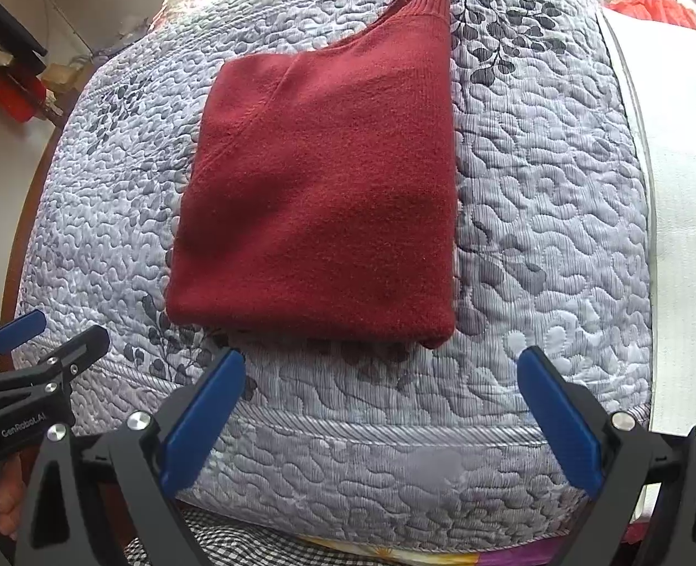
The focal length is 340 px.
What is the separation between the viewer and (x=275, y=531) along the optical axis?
11.36 inches

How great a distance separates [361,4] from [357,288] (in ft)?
1.235

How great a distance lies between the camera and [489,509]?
0.775 ft

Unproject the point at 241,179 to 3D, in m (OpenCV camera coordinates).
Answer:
(-0.092, -0.086, 0.271)

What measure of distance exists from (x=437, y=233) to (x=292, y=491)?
0.270m

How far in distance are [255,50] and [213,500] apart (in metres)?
0.570

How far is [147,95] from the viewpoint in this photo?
44.1 centimetres

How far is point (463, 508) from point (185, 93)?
0.618 meters

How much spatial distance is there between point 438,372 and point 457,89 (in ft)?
0.893

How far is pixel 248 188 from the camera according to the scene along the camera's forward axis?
0.270 m

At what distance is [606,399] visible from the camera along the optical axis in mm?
225

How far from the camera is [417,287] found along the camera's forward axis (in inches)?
9.18

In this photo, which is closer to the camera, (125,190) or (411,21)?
(411,21)

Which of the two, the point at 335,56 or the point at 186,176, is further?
the point at 186,176

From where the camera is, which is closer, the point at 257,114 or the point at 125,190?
the point at 257,114

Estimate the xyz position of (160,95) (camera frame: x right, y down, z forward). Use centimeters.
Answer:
(-31.3, -29.2, 43.0)

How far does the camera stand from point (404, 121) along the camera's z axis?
0.242 meters

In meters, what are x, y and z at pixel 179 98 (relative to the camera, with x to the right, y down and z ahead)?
(-0.263, -0.269, 0.416)

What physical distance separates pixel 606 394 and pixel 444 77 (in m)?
0.320

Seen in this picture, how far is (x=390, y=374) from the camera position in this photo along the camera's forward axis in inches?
10.94

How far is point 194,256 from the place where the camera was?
28.0 cm
